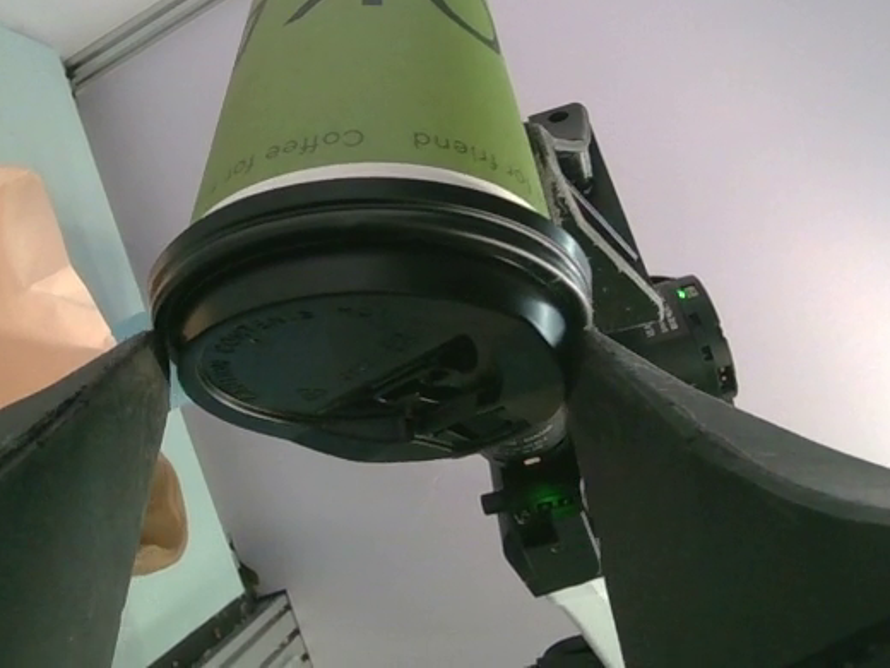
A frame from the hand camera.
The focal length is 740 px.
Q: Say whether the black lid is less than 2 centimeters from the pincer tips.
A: No.
